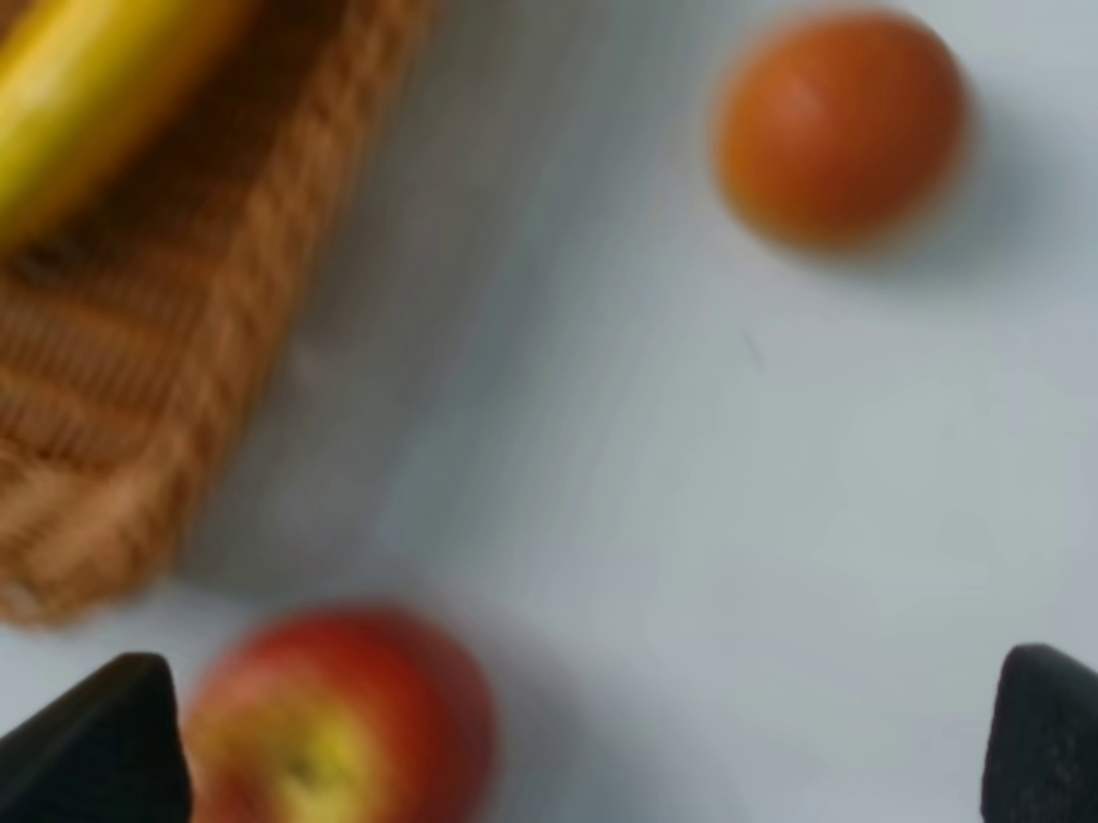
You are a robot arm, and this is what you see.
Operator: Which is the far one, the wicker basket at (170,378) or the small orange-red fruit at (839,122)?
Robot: The wicker basket.
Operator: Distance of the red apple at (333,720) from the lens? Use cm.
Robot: 24.9 centimetres.
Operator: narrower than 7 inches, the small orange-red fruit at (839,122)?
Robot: Yep.
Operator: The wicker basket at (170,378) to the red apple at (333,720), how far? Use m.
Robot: 0.119 metres.
